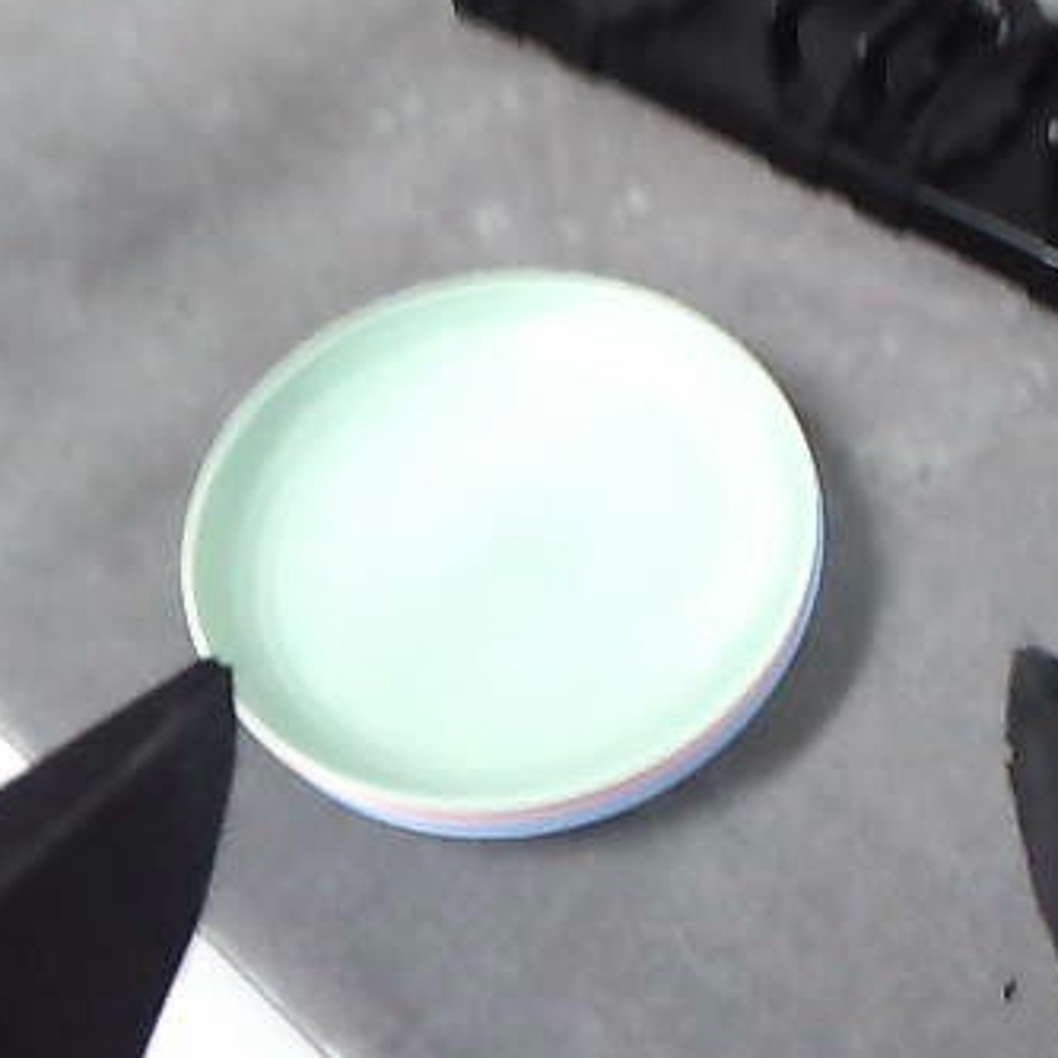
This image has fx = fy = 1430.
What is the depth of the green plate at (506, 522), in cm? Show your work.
Physical size ≈ 20.5 cm
Edge pixels: (195, 630), (811, 459)
Apparent size = √((811 - 195)² + (630 - 459)²) = 639 px
Distance from the camera = focal length × physical size / apparent size = 1430 × 20.5 / 639 = 45.9 cm
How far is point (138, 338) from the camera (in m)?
0.57
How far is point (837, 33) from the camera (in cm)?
59.2
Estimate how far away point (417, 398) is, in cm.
52.1
